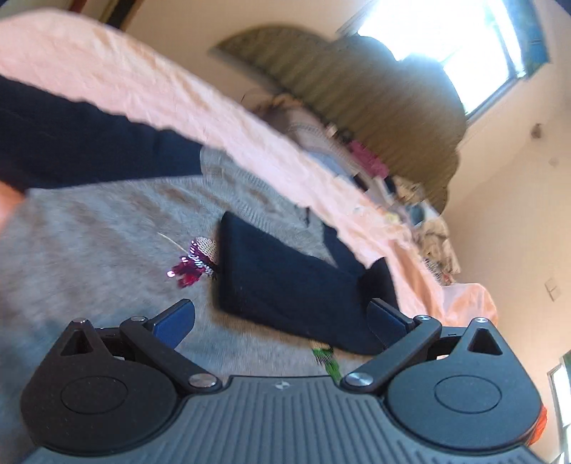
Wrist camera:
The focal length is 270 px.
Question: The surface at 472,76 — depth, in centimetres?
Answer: 113.6 centimetres

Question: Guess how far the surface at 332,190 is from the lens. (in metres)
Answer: 0.547 metres

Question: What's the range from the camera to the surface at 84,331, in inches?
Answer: 2.9 inches

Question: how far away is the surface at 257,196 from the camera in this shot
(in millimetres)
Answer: 317 millimetres

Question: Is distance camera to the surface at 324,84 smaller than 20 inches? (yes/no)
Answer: no

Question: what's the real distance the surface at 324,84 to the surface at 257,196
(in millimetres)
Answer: 1060 millimetres

